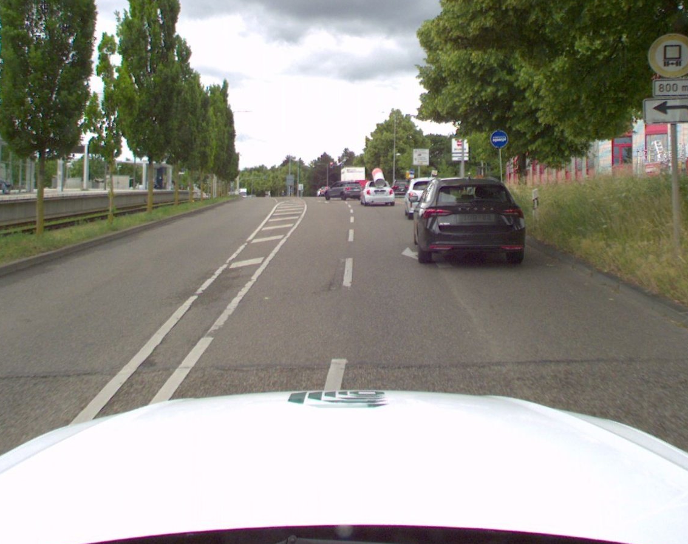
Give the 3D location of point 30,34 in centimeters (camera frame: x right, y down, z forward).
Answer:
(-806, -597, 1409)

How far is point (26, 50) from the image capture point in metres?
13.0

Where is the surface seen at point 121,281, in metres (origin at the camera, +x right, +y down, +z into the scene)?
(-3.37, 0.11, 8.95)

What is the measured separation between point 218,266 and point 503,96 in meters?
14.1

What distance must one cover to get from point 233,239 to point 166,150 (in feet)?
38.7

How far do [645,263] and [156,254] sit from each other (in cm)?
875

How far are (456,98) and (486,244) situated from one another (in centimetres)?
1332

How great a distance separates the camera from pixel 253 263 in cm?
1051

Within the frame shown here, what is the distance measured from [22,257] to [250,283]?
193 inches

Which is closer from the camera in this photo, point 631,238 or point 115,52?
point 631,238

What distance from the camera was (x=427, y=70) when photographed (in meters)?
23.2

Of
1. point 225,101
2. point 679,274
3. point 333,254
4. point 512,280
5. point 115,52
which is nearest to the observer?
point 679,274

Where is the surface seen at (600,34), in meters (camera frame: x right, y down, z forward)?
(4.08, -3.72, 8.98)

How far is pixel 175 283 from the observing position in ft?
28.4

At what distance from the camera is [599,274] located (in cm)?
840

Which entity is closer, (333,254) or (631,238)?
(631,238)

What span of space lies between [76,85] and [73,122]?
949mm

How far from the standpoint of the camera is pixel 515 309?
6.79 m

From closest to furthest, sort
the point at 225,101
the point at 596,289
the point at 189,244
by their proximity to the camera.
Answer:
the point at 596,289
the point at 189,244
the point at 225,101

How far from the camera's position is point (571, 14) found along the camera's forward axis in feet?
29.6

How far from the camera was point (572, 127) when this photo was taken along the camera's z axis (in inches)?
452

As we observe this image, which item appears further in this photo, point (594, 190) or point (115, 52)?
point (115, 52)

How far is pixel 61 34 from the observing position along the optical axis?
512 inches
